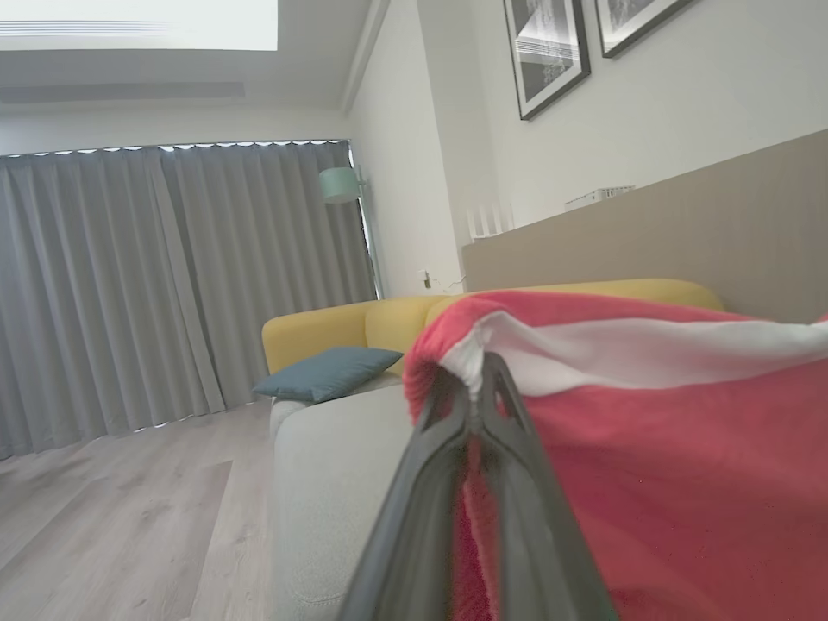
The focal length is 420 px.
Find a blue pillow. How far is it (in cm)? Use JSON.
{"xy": [323, 376], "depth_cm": 170.8}
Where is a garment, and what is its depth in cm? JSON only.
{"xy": [722, 419], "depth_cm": 13.8}
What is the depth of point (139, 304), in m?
3.137
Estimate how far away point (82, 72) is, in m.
2.592
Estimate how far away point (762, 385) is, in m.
0.155
